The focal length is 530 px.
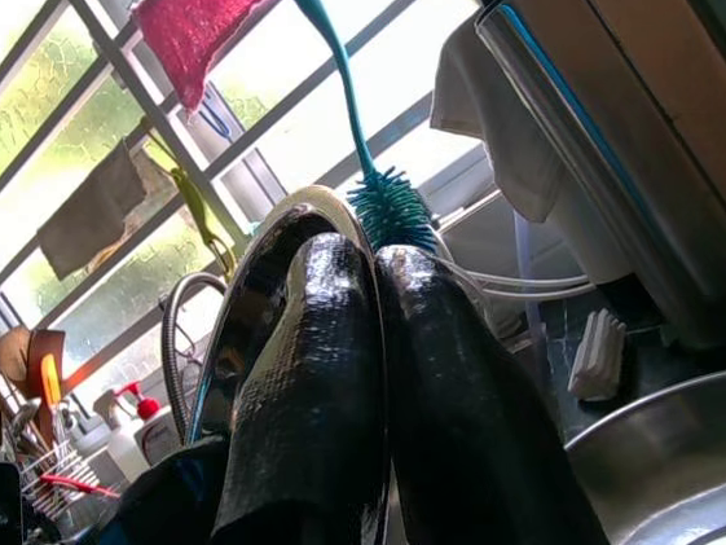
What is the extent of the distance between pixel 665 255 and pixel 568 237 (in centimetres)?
12.1

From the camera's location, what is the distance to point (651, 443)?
21.2 cm

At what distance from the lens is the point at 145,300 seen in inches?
31.51

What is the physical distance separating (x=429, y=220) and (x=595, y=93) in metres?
0.17

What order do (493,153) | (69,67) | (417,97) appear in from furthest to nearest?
1. (69,67)
2. (417,97)
3. (493,153)

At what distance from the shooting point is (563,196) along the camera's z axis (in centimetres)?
38.2

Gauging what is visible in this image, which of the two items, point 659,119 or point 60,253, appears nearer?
point 659,119

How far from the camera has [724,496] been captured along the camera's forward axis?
0.633ft

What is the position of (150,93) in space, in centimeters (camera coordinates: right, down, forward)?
(-28.1, -23.7, 67.5)

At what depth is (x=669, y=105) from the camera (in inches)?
9.87

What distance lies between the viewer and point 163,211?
2.356 feet

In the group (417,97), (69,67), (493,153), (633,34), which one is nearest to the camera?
(633,34)

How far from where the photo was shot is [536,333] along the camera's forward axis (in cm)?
44.2

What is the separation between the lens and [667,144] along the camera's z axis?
0.844ft

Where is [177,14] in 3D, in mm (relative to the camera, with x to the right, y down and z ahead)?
(-226, -315, 621)

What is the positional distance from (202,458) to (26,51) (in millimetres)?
848

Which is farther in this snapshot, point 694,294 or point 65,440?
point 65,440

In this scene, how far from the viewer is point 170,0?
2.032 ft

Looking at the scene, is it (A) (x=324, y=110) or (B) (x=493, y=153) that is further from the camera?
(A) (x=324, y=110)

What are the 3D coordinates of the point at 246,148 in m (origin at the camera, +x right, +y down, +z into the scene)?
(-0.150, -0.161, 0.663)

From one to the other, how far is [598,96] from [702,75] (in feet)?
0.15

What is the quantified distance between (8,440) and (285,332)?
2.847 feet

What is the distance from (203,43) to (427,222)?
399mm
